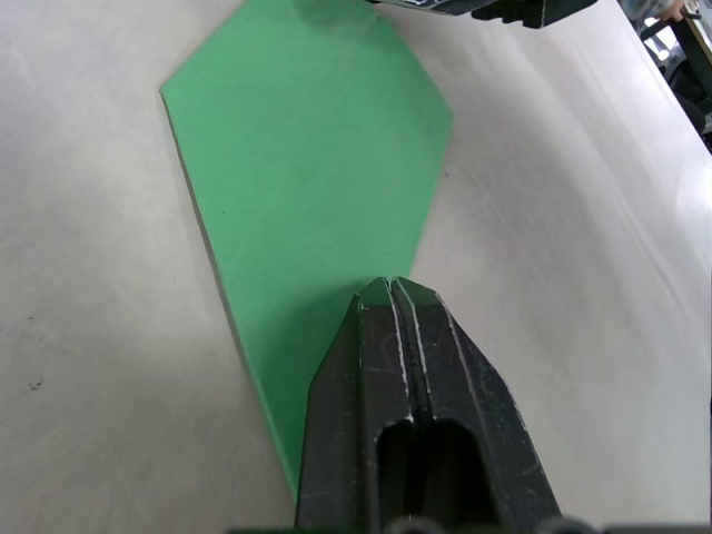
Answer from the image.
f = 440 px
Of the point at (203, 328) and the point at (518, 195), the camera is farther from the point at (518, 195).
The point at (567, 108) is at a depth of 24.9 cm.
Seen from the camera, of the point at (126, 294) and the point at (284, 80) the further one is the point at (284, 80).
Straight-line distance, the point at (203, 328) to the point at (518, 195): 13.5 cm.
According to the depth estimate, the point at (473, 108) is 17.5 cm from the camera.
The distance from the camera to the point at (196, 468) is 7.5 cm.
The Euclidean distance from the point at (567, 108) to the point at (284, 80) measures 20.2 cm.
